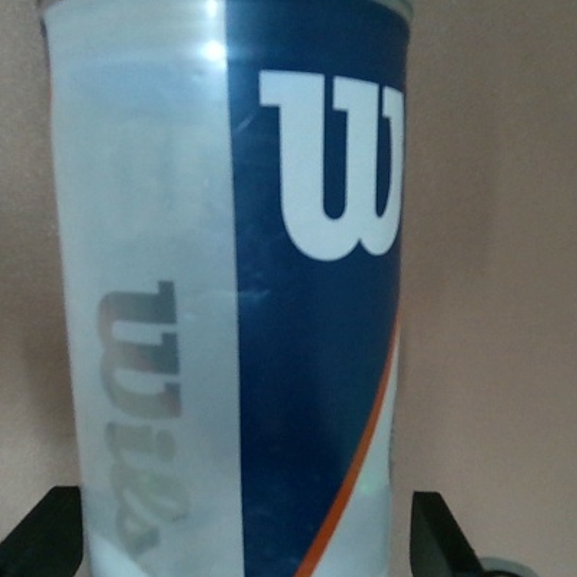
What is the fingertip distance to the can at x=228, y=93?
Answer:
4.9 in
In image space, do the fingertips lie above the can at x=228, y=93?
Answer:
no
